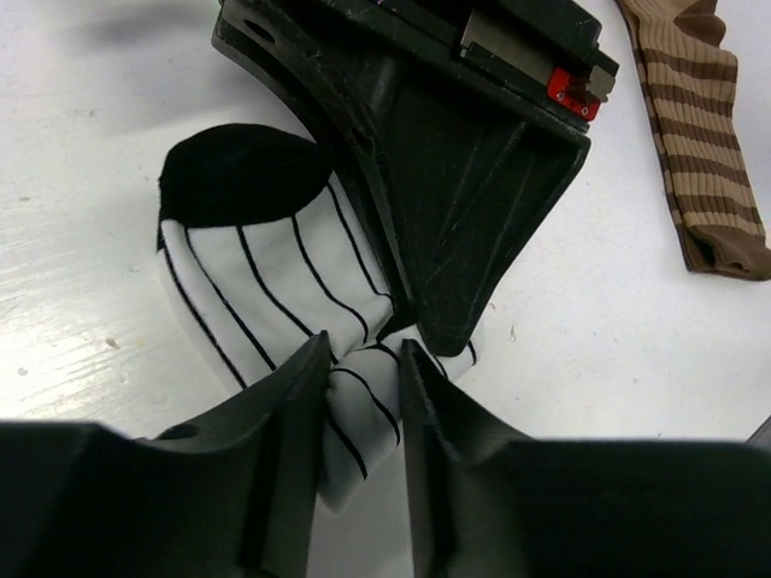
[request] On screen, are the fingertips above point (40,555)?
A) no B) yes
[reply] B
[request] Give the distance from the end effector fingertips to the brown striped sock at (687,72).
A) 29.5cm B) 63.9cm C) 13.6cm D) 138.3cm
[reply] A
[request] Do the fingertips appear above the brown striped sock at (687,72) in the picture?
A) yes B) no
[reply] B
